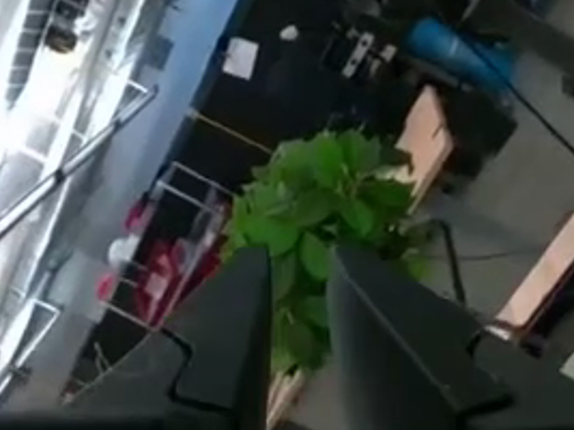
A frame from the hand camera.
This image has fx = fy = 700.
I'm checking: the point at column 80, row 209 further than 2.2 m from the camera? yes
Which lies at a shorter distance from the camera: the point at column 295, row 289 or the point at column 9, row 263? the point at column 295, row 289
Next: the point at column 458, row 228 or the point at column 95, row 13, which is closer to the camera? the point at column 458, row 228
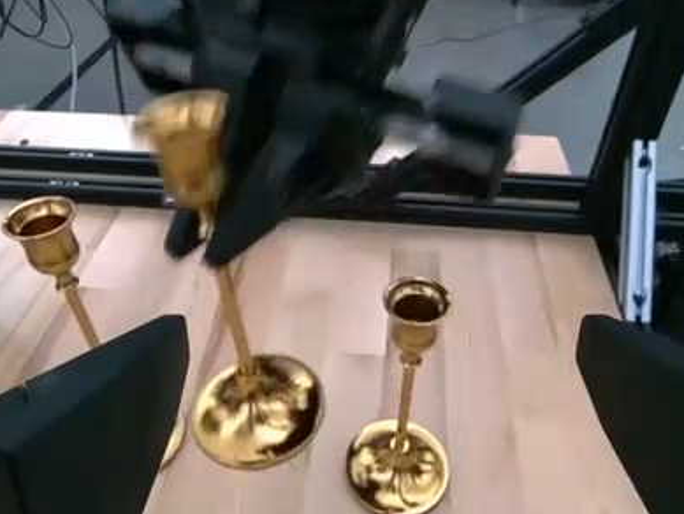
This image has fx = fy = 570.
I'm checking: the point at column 660, row 236 further than 0.2 m from the camera? yes
Which lies at a shorter distance from the camera: the point at column 30, row 7 or the point at column 51, row 345? the point at column 51, row 345
Next: the point at column 451, row 236 or the point at column 410, row 108, which is closer to the camera? the point at column 410, row 108
